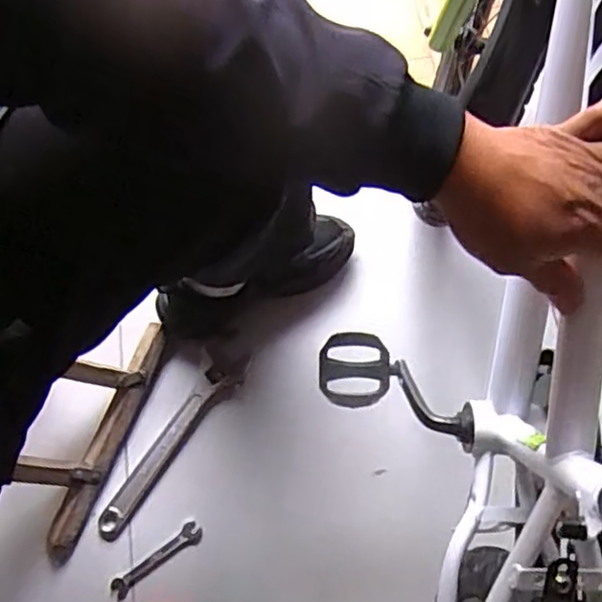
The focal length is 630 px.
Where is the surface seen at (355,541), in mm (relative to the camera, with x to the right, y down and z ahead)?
(68, 298, 801)

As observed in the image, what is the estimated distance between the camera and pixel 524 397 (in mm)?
595

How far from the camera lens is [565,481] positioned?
41.3 centimetres

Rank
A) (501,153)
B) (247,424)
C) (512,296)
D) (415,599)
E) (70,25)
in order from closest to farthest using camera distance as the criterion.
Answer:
(70,25) → (501,153) → (512,296) → (415,599) → (247,424)

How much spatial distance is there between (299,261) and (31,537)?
466mm

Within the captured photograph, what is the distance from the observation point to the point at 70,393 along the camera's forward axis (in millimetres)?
801

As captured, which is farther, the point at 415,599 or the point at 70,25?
the point at 415,599

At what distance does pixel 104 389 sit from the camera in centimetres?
82.0

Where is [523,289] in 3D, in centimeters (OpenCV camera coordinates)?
(20.3, -1.0, 56.8)

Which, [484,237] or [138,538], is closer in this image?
[484,237]

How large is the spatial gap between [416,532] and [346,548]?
0.292ft

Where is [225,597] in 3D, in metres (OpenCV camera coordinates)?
(-0.089, 0.356, 0.786)

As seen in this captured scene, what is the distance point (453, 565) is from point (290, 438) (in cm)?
32.4

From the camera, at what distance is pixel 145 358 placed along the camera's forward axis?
84.7cm

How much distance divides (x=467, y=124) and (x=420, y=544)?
581mm

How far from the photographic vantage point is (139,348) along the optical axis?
84.7 centimetres

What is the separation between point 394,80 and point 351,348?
383 mm

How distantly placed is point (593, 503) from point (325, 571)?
49.7 cm

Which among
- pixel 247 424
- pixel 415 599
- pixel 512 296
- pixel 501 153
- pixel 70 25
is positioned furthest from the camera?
pixel 247 424

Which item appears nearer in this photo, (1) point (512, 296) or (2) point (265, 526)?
(1) point (512, 296)

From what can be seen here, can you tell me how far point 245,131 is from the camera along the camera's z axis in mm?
367

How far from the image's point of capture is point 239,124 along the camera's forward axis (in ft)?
1.186

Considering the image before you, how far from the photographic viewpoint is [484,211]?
364mm
